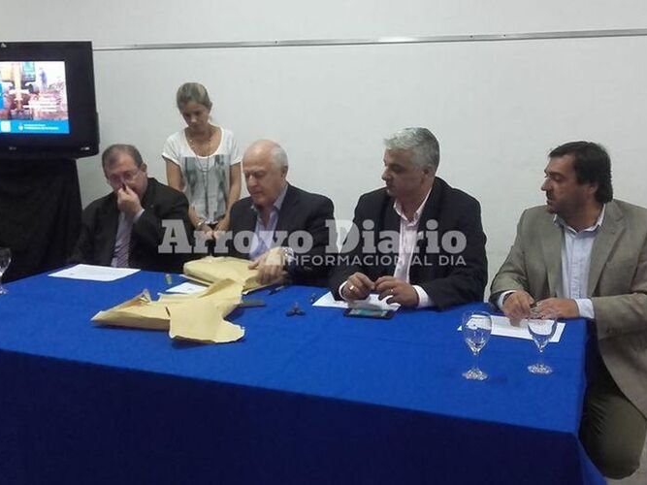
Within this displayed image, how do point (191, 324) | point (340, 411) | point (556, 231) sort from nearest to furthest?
1. point (340, 411)
2. point (191, 324)
3. point (556, 231)

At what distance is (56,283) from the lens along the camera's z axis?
233cm

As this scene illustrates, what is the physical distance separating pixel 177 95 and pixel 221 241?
0.98 metres

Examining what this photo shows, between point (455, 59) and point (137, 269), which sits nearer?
point (137, 269)

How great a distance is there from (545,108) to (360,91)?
95 cm

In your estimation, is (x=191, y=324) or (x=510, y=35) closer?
(x=191, y=324)

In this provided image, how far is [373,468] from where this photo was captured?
1349mm

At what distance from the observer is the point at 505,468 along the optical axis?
1.23 meters

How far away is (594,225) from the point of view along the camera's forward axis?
208 centimetres

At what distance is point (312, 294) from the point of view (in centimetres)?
219

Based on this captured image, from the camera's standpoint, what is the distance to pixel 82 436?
5.34ft

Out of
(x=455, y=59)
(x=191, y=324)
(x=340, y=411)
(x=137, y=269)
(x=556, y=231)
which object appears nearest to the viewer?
(x=340, y=411)

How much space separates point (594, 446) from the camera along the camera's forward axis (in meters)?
1.93

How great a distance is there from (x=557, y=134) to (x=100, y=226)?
2.23 meters

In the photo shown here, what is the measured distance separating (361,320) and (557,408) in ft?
2.28

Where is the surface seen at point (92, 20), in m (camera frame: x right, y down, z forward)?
(-1.43, -1.37, 3.97)

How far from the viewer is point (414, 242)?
234 centimetres

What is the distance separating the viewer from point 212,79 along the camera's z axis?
3.76 m

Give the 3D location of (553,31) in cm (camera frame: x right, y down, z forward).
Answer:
(111, -102, 312)

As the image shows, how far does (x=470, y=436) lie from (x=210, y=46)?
120 inches

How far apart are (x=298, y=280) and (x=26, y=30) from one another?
2871mm

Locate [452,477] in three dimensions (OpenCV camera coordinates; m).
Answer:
(0.26, 0.47, 1.28)

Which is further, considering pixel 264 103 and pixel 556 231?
pixel 264 103
